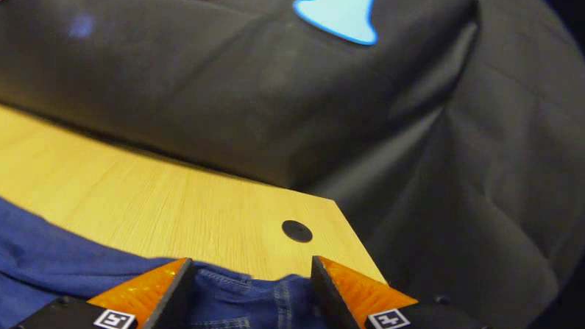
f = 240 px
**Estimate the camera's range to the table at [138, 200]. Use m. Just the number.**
0.234

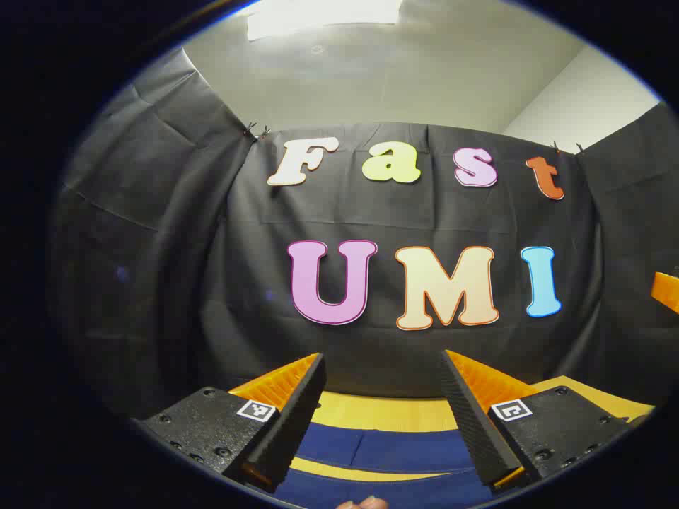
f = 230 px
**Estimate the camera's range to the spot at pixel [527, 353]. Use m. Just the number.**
0.445

